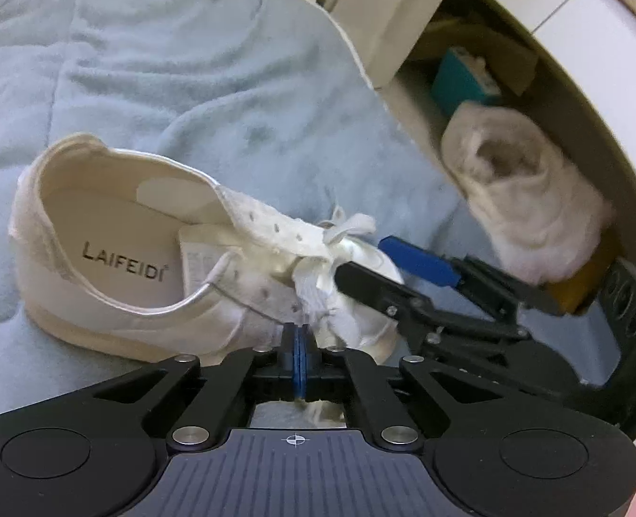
Relative to the camera, is the point at <442, 378> nearer than the point at <209, 427>?
Answer: No
Compute the norm of the vector from the point at <442, 378> to the point at <170, 390>. A rough figure will do. Reply in plain English.
Answer: roughly 3in
Distance of the point at <496, 452> from the lens? A rough figure will do. Reply in plain English.
Answer: Approximately 2in.
Tell me how far into the scene the point at <170, 390> sits, measured from the camera. A rough figure will do. Reply in plain English.
Answer: Somewhere near 3in.
